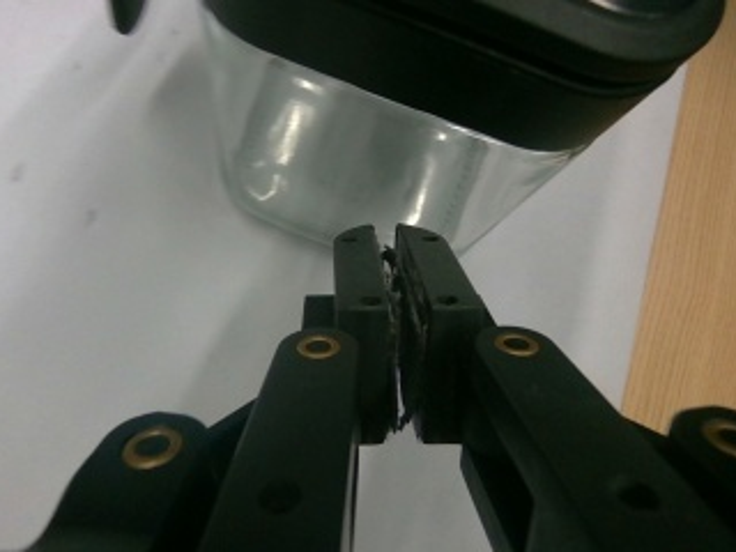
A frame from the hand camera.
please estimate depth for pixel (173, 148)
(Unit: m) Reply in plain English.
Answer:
Relative to the camera, pixel (173, 148) sits at a depth of 0.139 metres.
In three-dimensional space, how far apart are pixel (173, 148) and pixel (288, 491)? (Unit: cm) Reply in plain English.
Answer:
The real-world distance between pixel (173, 148) and pixel (288, 491) is approximately 11.6 centimetres.
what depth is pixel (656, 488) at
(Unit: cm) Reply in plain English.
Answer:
Pixel (656, 488) sits 5.0 centimetres from the camera.
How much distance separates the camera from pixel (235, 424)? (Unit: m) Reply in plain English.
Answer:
The distance between the lens and pixel (235, 424) is 0.065 metres.
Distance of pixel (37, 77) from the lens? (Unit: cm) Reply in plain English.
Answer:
Pixel (37, 77) has a depth from the camera of 13.6 centimetres.
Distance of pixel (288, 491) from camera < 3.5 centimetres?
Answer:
no
